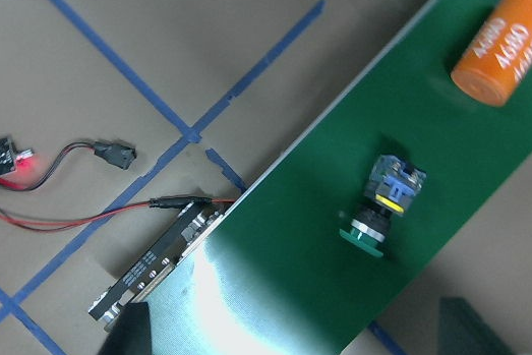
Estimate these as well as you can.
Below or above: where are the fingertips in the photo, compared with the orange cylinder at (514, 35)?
below
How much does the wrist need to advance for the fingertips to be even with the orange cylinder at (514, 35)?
23.3 cm
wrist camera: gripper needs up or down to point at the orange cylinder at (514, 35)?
up
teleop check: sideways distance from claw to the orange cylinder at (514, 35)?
19.4 cm to the right
